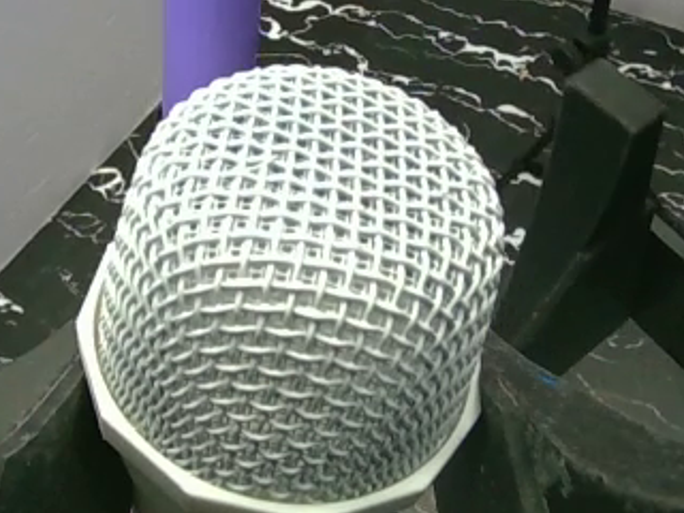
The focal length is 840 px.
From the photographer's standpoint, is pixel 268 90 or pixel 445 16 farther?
pixel 445 16

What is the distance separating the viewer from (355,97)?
0.315ft

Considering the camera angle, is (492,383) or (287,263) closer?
(287,263)

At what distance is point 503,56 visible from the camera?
73.8 cm

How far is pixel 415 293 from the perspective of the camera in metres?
0.088

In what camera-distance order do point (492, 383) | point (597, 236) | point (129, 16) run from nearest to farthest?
point (492, 383), point (597, 236), point (129, 16)

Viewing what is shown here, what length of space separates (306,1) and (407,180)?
0.754 metres

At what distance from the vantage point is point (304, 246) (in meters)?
0.085

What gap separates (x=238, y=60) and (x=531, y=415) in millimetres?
223

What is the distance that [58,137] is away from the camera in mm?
674

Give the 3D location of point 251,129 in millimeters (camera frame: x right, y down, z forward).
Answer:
(-10, -14, 91)

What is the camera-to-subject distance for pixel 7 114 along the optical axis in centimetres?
61.8

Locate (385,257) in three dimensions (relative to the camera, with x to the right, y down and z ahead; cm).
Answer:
(0.4, 0.0, 8.7)

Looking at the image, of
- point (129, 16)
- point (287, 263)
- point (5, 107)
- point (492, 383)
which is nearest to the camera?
point (287, 263)

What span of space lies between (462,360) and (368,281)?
0.054 ft

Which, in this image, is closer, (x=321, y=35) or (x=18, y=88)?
(x=18, y=88)

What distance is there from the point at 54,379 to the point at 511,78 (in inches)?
26.37

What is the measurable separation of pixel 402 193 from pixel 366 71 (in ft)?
2.212

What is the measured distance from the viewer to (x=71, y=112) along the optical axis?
2.213 ft

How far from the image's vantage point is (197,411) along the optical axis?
9.3 cm

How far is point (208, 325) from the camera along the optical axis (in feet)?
0.285

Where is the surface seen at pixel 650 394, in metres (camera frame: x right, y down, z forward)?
(0.202, 0.090, 0.564)

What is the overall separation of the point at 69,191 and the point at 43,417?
2.151 ft
